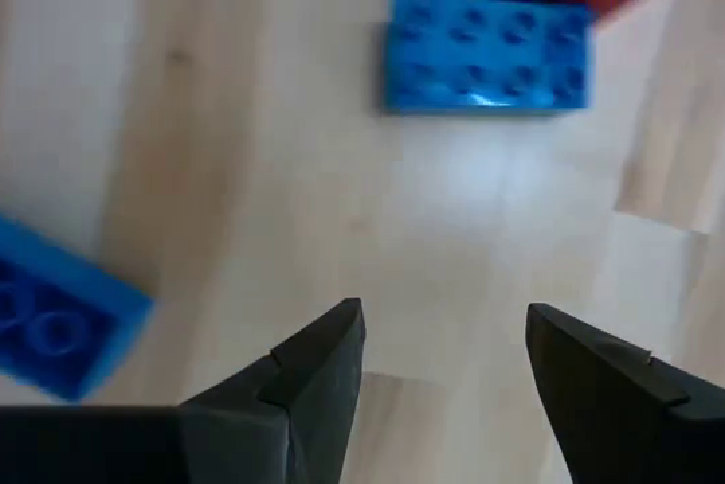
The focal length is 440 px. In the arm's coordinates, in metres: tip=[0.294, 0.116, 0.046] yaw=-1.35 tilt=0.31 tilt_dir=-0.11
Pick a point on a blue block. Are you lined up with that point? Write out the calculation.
Blue block: pixel (58, 315)
Where the gripper would land: (423, 285)
Gap right in the picture ≈ -0.109 m
Gap up in the picture ≈ -0.003 m
Picture right, in the arm's axes = (cos(yaw), sin(yaw)) = (cos(-1.35), sin(-1.35)) = (0.219, -0.976)
Picture up, in the arm's axes = (-sin(yaw), cos(yaw)) = (0.976, 0.219)
Move = gap right × picture right + gap up × picture up = -0.109 × (0.219, -0.976) + (-0.003) × (0.976, 0.219) = (-0.027, 0.106) m
Target = tip + move = (0.294, 0.116) + (-0.027, 0.106) = (0.267, 0.222) m
Length of the move = √((-0.027)² + 0.106²) = 0.109 m
Lined up (within 0.02 m)? 0.109 ≥ 0.02, so no
